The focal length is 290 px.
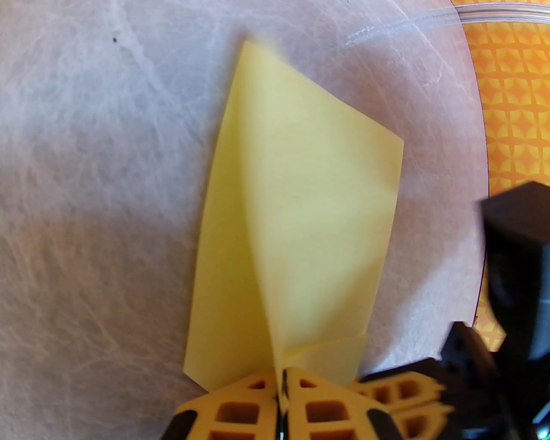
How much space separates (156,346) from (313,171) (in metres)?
0.076

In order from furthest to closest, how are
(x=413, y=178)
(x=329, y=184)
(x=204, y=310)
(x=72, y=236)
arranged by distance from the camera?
1. (x=413, y=178)
2. (x=329, y=184)
3. (x=204, y=310)
4. (x=72, y=236)

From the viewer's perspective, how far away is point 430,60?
0.186m

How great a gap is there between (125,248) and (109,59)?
4.8 centimetres

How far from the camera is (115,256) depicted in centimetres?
6.1

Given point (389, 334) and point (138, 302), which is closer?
point (138, 302)

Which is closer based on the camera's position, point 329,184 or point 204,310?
point 204,310

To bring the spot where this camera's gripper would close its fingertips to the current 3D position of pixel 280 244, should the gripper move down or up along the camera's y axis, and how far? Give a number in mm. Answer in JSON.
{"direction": "up", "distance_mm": 41}

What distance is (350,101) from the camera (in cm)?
11.1

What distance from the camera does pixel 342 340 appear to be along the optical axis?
0.412 ft

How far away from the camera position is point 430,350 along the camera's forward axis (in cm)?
24.9

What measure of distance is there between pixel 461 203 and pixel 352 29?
22.5cm

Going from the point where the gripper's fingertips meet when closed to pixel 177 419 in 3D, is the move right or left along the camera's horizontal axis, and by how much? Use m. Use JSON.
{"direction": "left", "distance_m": 0.018}

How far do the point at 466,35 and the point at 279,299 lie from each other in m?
0.715

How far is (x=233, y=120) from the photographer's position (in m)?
0.077

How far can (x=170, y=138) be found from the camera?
2.60 inches

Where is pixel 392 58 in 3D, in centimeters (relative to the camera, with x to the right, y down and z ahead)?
(7.0, -10.3, 13.7)

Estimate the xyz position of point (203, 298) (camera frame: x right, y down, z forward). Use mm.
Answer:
(-20, 19, 77)

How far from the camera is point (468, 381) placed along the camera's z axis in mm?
90

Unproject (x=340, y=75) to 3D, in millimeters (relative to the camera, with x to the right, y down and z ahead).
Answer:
(28, -66, 106)

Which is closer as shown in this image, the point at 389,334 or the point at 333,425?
the point at 333,425

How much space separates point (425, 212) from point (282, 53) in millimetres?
144

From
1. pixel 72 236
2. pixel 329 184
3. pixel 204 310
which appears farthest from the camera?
pixel 329 184

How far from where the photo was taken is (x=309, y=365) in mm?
111

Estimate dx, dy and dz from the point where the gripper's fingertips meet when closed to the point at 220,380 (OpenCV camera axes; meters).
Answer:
(-0.012, 0.003, -0.008)

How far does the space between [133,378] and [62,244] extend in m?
0.041

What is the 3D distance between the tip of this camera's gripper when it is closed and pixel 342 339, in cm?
5.0
